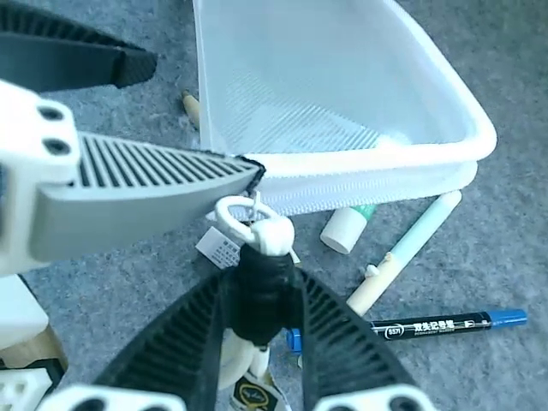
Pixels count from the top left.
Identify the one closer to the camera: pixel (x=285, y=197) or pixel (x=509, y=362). It looks like pixel (x=285, y=197) is nearer.
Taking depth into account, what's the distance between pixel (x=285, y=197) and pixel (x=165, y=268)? Somewhere around 100 mm.
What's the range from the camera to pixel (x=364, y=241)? Looks like 235 mm.
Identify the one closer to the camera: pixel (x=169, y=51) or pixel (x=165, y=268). That's pixel (x=165, y=268).
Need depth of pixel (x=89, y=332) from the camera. Pixel (x=89, y=332) sits about 208 mm away.
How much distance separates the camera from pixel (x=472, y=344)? Roughly 221 mm from the viewpoint.
